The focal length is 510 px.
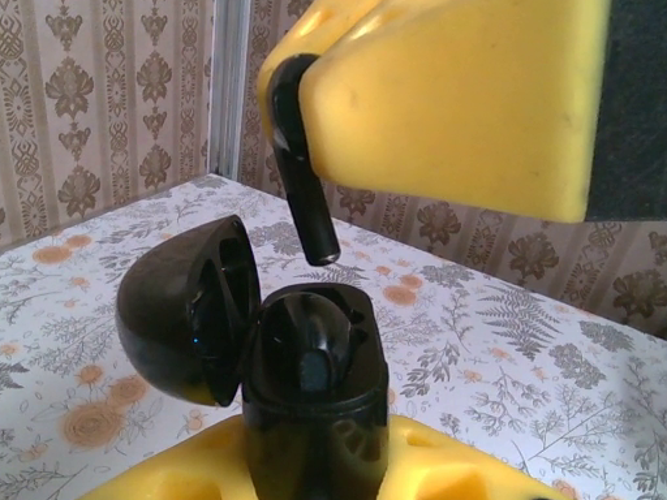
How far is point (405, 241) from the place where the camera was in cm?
81.3

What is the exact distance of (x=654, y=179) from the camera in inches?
2.75

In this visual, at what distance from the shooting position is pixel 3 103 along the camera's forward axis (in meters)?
0.541

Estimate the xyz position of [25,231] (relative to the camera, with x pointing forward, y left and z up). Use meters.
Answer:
(0.617, 0.388, 0.024)

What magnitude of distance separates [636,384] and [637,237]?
0.688 ft

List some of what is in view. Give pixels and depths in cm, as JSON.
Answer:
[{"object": "charging case", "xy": [310, 429], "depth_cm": 6.4}, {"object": "earbud", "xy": [301, 168], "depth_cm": 7.7}]

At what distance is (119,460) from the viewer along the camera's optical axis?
1.170ft

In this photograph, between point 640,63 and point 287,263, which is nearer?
point 640,63

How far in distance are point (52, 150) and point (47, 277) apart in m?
0.181

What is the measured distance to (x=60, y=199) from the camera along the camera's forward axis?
650mm

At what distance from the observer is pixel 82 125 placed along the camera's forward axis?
0.642 metres

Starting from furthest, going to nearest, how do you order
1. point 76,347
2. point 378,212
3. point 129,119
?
point 378,212, point 129,119, point 76,347

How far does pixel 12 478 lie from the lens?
329 millimetres

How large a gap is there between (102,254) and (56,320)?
131mm

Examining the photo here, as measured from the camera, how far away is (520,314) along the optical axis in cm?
62.4

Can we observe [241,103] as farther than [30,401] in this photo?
Yes

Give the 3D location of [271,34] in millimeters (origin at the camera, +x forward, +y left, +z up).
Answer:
(794, 97, 337)

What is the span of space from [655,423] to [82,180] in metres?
0.721
